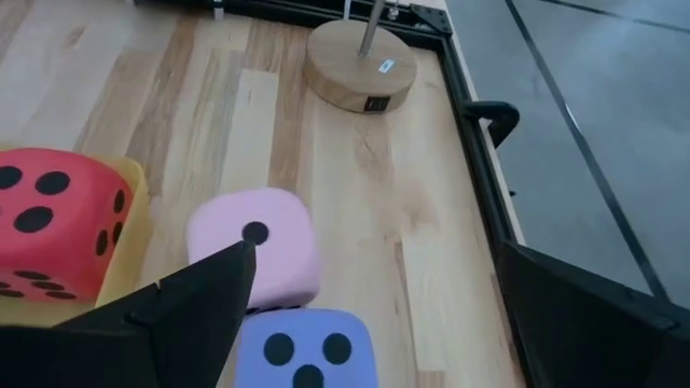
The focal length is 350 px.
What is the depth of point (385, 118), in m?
0.42
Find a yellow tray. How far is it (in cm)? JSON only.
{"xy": [23, 312], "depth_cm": 24.0}
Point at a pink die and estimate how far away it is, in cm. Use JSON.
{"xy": [262, 216], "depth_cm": 23.2}
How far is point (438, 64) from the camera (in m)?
0.51
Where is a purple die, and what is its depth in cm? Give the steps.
Location: (305, 345)
Opposite edges: (239, 348), (372, 348)
Size in the image = 372 - 239 = 133 px
Real size ≈ 7.5 cm
Distance from the camera = focal length · real size / size in the image = 350 · 7.5 / 133 = 19.7 cm
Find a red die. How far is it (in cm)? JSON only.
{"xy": [66, 195], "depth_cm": 20.8}
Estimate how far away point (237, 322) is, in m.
0.09
